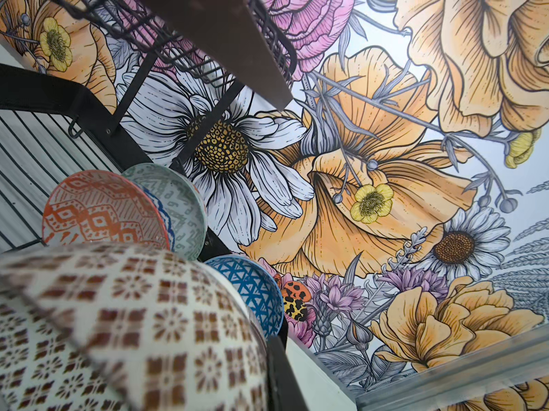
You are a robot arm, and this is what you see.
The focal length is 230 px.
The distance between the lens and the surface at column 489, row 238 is 15 inches.
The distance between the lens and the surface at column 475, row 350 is 17 inches.
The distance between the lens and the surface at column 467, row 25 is 12 inches.
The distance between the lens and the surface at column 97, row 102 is 11 inches.
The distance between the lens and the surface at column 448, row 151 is 13 inches.
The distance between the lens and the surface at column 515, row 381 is 15 inches.
